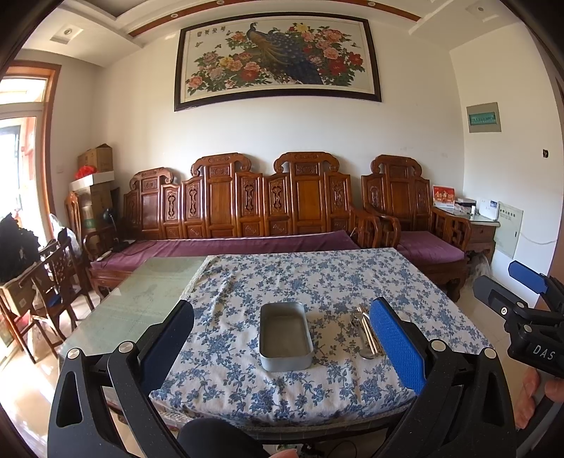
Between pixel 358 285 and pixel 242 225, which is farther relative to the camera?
pixel 242 225

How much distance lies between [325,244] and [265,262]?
1.964 ft

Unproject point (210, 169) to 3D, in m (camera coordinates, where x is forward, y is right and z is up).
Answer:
(1.675, -0.590, 0.584)

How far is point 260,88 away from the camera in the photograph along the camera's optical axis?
147.2 centimetres

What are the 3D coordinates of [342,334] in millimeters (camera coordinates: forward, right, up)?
(543, 168, -261)

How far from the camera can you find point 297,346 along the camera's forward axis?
20.08 inches

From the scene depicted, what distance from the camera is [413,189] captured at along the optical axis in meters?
1.63

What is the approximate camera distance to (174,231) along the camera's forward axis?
1735 millimetres

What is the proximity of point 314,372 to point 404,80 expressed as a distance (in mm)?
2305

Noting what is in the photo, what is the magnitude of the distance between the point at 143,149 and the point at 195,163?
0.62 metres

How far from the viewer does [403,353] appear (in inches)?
2.92

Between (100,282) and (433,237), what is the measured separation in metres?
2.72

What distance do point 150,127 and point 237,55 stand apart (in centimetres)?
103.4

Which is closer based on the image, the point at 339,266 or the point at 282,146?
the point at 339,266

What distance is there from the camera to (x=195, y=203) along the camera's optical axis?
67.41 inches

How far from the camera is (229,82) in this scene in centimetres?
144.5

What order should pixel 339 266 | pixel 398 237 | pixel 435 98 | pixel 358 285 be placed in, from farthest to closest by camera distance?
pixel 435 98 → pixel 398 237 → pixel 339 266 → pixel 358 285

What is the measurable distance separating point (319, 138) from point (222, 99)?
88.7 cm

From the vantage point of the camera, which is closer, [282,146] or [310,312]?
[310,312]

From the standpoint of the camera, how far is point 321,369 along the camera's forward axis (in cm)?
43.7

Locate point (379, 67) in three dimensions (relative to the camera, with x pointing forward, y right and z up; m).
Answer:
(1.358, 0.887, 1.572)

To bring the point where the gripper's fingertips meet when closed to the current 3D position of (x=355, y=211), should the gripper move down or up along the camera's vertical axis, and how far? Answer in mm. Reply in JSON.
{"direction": "up", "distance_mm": 238}

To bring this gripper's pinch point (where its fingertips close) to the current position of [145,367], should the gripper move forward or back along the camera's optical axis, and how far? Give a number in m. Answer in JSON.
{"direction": "back", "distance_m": 0.071}

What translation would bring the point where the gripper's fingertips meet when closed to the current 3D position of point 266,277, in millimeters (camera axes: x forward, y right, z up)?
(733, -62, -117)

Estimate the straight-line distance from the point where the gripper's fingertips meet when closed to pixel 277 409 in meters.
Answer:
0.37

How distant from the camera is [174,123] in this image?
156.9cm

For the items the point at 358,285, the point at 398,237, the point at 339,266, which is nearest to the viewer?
the point at 358,285
